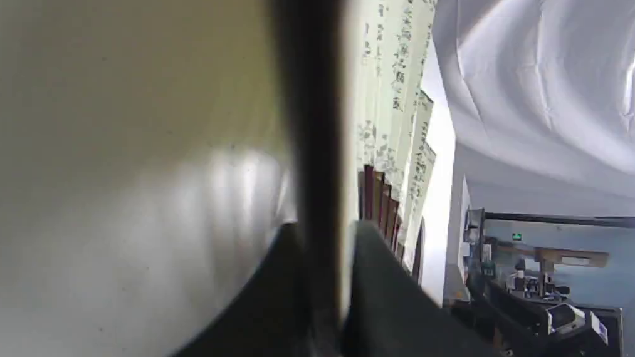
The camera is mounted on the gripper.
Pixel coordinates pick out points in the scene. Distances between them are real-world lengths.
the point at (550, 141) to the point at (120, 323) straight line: 2.468 meters
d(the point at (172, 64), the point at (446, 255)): 0.636 meters
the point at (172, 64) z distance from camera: 0.164 meters
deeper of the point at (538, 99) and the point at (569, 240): The point at (569, 240)
